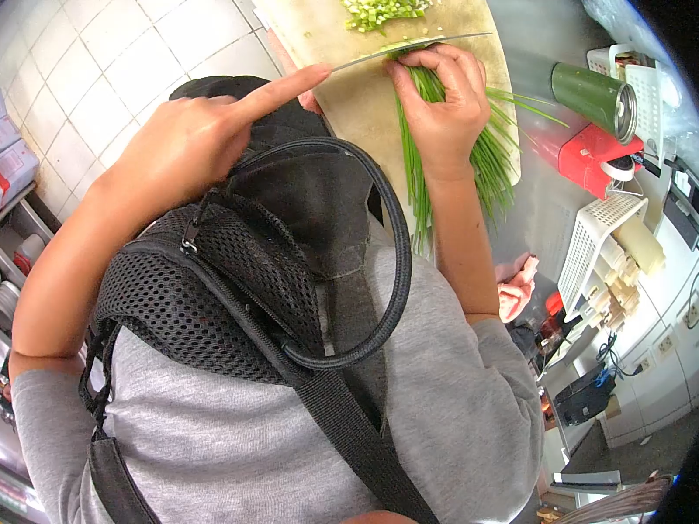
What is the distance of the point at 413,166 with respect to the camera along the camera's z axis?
0.916 feet

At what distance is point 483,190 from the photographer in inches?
12.67

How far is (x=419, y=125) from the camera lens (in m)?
0.210

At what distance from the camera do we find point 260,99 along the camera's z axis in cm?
14.2

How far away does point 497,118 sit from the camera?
0.831ft

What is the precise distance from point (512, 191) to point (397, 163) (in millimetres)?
198

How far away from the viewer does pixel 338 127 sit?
0.236 metres

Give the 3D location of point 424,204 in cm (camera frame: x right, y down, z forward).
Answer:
(9.0, -6.9, 30.9)

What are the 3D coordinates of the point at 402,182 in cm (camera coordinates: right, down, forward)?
(6.2, -9.0, 29.4)

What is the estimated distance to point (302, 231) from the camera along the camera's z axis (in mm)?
216

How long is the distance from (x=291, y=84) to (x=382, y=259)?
0.441ft

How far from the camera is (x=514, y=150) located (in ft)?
0.958

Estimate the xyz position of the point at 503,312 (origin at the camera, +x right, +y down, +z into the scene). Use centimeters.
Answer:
(34.3, 10.6, 51.5)

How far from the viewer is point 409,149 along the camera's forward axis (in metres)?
0.263

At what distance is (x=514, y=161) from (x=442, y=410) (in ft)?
1.070
